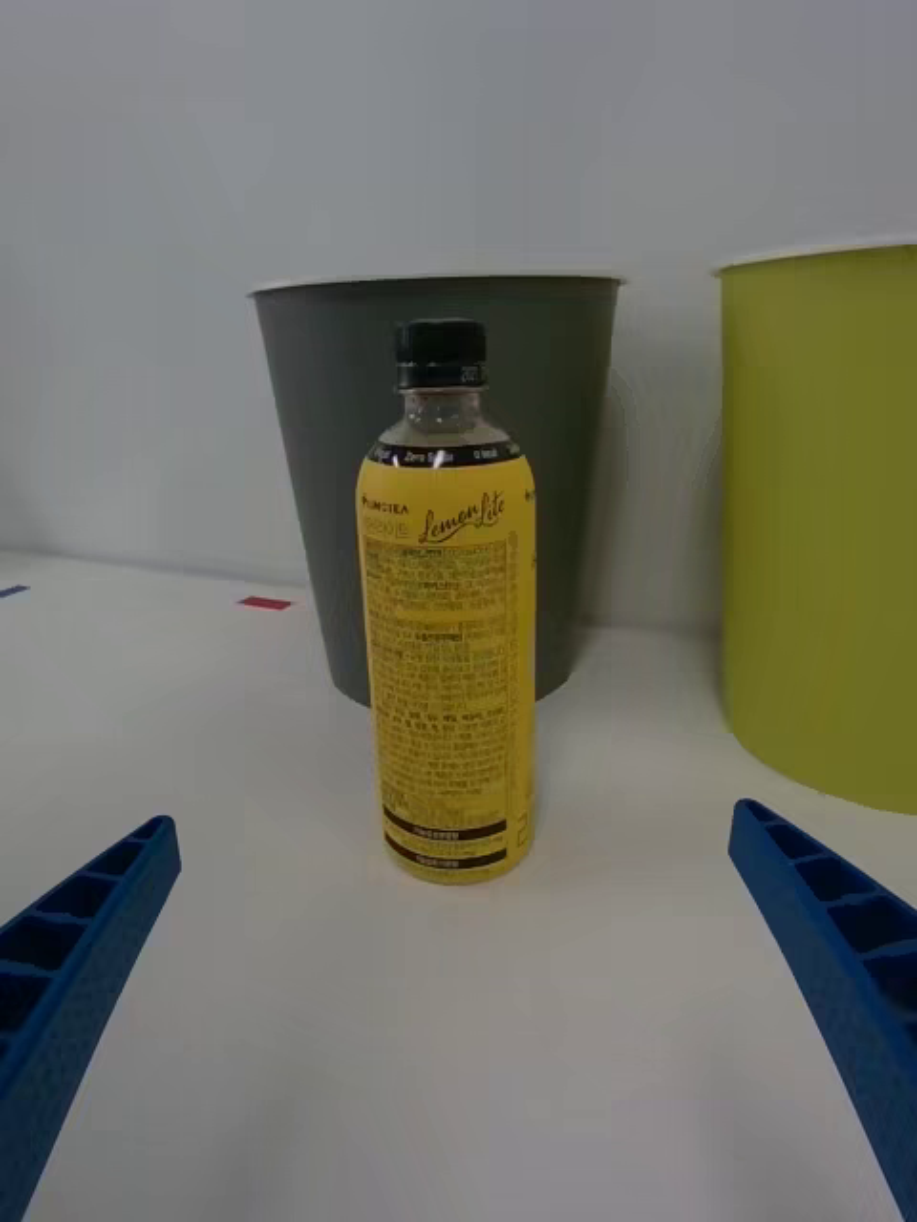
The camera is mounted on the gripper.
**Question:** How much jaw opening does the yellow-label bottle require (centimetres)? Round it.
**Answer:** about 6 cm

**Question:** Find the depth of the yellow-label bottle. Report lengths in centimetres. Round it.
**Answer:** about 24 cm

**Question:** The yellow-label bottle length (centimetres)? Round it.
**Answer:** about 20 cm

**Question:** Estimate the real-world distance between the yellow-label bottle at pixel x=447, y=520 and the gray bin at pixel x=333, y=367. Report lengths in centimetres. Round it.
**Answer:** about 15 cm

